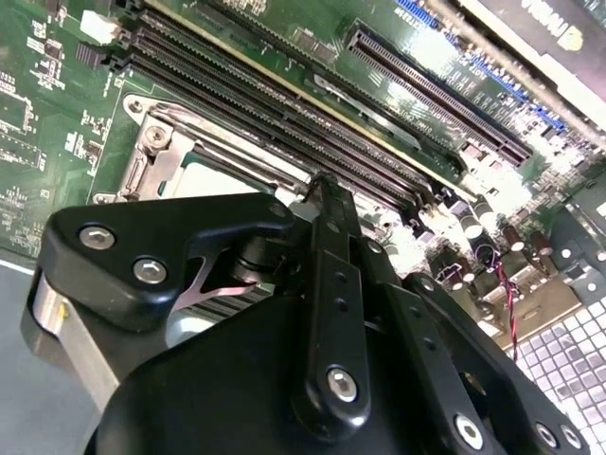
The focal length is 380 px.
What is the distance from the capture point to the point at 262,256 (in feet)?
0.364

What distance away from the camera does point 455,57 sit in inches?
5.45

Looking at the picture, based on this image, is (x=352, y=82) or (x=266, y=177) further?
(x=266, y=177)

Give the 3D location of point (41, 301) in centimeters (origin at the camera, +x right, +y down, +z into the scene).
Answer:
(-5.4, 1.6, 7.7)

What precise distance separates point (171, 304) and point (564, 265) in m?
0.189

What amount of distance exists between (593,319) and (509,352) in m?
0.042

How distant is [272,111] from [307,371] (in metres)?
0.111

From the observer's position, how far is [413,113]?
0.154 meters

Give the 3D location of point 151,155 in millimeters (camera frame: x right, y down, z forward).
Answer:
(-66, -30, 164)

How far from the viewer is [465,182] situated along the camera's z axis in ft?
0.492

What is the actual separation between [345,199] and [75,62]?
116 mm

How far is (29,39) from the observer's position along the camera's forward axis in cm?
13.6

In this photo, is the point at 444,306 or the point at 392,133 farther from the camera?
the point at 392,133

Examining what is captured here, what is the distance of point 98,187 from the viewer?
177mm

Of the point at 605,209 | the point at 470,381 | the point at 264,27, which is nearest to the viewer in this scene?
the point at 470,381

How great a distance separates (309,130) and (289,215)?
53 millimetres

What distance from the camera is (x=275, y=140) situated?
0.158m

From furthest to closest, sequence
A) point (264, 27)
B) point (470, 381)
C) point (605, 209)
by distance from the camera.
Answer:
point (605, 209) > point (264, 27) > point (470, 381)

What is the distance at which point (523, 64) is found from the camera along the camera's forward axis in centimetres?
7.5

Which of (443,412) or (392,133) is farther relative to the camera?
(392,133)

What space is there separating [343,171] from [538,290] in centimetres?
12.3

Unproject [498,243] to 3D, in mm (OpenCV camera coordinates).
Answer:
(104, 10, 197)

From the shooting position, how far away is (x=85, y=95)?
0.149 meters
